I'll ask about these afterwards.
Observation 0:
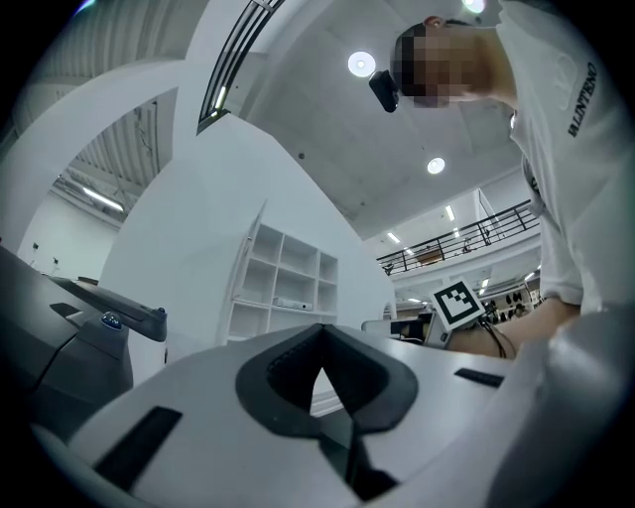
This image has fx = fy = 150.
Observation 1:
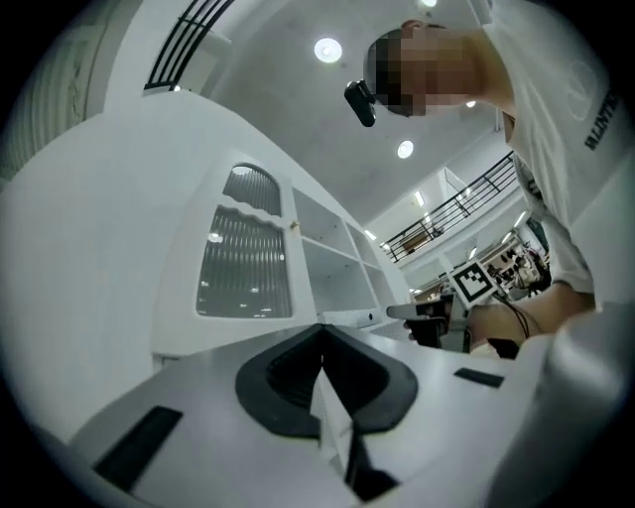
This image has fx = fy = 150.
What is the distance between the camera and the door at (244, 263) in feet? 0.9 feet
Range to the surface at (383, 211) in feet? 19.9 feet
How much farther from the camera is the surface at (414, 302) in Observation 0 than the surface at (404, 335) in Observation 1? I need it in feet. 19.6 feet
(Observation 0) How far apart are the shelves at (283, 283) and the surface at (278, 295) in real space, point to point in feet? 0.4 feet
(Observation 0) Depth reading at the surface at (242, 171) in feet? 4.9 feet
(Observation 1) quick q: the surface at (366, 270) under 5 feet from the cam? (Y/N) Y
